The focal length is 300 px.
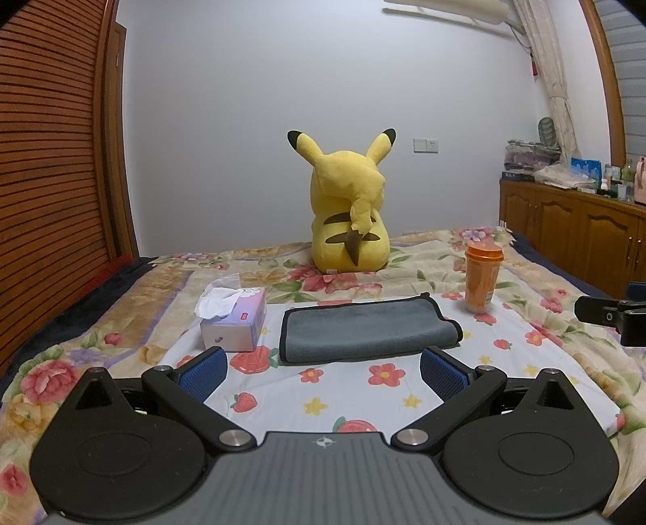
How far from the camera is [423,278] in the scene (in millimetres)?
796

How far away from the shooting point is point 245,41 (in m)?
1.39

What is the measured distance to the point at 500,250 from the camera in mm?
517

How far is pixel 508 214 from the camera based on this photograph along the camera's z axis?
5.860 feet

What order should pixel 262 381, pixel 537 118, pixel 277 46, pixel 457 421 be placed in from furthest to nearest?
pixel 537 118 > pixel 277 46 > pixel 262 381 > pixel 457 421

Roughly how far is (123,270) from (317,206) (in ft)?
2.15

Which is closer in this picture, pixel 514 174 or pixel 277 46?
pixel 277 46

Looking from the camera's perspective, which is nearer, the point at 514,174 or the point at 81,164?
the point at 81,164

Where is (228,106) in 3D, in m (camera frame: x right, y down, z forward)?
(-0.590, -1.046, 1.540)

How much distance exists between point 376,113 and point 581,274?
1505 mm

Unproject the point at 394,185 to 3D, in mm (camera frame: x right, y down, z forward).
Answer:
(435, -595, 1804)

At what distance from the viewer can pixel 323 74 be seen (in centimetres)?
152.0

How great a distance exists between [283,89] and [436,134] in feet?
3.29

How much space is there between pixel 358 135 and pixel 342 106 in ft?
0.68

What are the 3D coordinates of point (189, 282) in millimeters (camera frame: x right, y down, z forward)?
(-398, 10, 820)

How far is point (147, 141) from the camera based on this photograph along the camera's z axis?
1.55 meters

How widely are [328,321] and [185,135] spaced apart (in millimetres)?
1660

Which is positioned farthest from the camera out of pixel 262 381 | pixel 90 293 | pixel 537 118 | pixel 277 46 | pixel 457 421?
pixel 537 118

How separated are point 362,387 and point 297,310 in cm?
25.5

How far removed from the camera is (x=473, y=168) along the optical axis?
1.78 m

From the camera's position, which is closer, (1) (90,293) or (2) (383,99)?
(1) (90,293)

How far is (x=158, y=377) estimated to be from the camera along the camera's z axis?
8.4 centimetres

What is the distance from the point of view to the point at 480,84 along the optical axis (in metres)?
1.55
